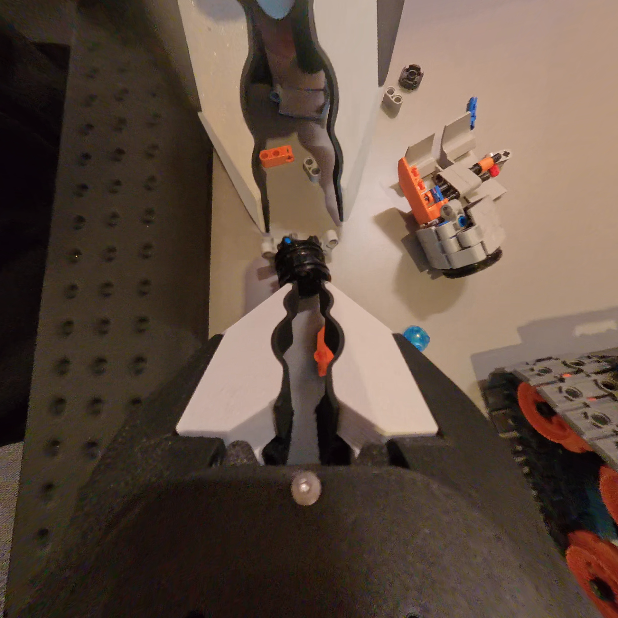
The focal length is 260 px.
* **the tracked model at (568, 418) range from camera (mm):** 105
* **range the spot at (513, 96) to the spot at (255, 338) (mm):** 251
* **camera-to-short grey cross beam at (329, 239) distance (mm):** 166
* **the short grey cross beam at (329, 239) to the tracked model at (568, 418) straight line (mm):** 142
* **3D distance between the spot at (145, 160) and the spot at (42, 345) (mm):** 125
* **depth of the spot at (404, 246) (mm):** 173
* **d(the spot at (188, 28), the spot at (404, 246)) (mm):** 148
